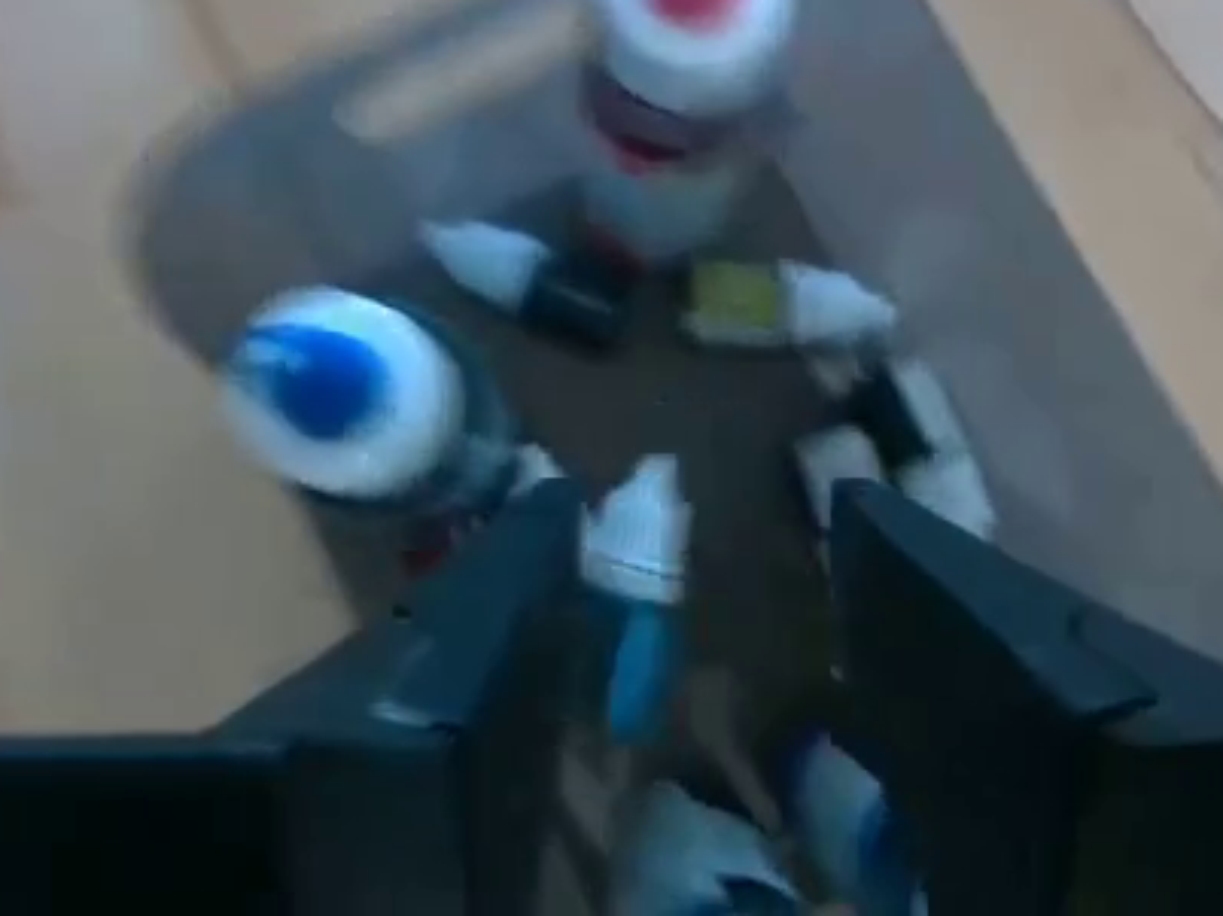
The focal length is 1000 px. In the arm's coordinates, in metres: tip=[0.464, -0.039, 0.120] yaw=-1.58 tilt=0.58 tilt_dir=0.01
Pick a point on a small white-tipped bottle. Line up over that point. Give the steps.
Small white-tipped bottle: at (637, 537)
Spot straight below the gripper: (686, 565)
Offset right in the image ≈ -0.011 m
Offset up in the image ≈ 0.005 m
Image right, in the arm's axes = (cos(yaw), sin(yaw)) = (cos(-1.58), sin(-1.58)) = (-0.009, -1.000)
Image up, in the arm's axes = (-sin(yaw), cos(yaw)) = (1.000, -0.009)
Move = offset right · image right + offset up · image up = -0.011 · (-0.009, -1.000) + 0.005 · (1.000, -0.009) = (0.005, 0.011) m
Target = tip + move = (0.464, -0.039) + (0.005, 0.011) = (0.469, -0.028) m
Length of the move = √(0.005² + 0.011²) = 0.012 m
Lined up before the move (within 0.02 m)? 0.012 < 0.02, so yes
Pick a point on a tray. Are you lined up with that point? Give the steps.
Tray: at (1048, 400)
Spot straight below the gripper: (686, 565)
Offset right in the image ≈ 0.090 m
Offset up in the image ≈ 0.040 m
Image right, in the arm's axes = (cos(yaw), sin(yaw)) = (cos(-1.58), sin(-1.58)) = (-0.009, -1.000)
Image up, in the arm's axes = (-sin(yaw), cos(yaw)) = (1.000, -0.009)
Move = offset right · image right + offset up · image up = 0.090 · (-0.009, -1.000) + 0.040 · (1.000, -0.009) = (0.039, -0.090) m
Target = tip + move = (0.464, -0.039) + (0.039, -0.090) = (0.503, -0.129) m
Length of the move = √(0.039² + (-0.090)²) = 0.098 m
Lined up (within 0.02 m)? 0.098 ≥ 0.02, so no
